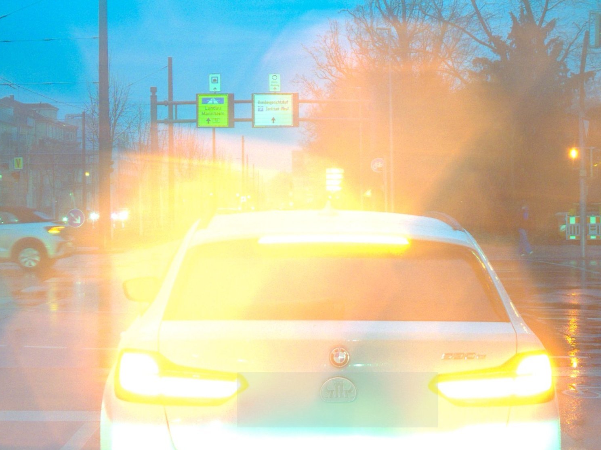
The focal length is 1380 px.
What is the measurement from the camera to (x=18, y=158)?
4870 centimetres

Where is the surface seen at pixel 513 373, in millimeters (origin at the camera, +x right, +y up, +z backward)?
(752, -525, -4903)

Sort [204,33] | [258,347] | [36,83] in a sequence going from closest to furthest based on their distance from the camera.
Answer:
1. [258,347]
2. [36,83]
3. [204,33]

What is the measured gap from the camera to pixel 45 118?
4441 centimetres

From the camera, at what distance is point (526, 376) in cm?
494

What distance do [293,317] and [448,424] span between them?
67 cm

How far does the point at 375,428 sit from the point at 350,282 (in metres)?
0.52

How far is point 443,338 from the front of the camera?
4899mm

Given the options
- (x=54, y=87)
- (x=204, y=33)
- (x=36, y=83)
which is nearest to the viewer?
(x=54, y=87)

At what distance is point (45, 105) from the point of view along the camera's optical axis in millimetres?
44401

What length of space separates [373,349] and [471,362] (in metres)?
0.35

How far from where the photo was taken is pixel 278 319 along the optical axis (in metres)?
4.90

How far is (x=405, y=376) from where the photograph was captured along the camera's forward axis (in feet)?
15.9

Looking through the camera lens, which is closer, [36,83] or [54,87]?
[54,87]

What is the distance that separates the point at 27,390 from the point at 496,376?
5.38 feet

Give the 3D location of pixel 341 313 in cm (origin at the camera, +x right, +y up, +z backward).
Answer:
(14, -31, -490)

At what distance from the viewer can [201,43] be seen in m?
68.8

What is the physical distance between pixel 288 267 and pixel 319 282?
121 millimetres

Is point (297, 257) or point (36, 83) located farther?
point (36, 83)

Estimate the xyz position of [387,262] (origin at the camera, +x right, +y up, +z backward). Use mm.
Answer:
(308, -132, -4909)

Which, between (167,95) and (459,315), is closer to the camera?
(459,315)

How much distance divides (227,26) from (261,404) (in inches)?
2554

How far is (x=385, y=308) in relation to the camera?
4.90 meters
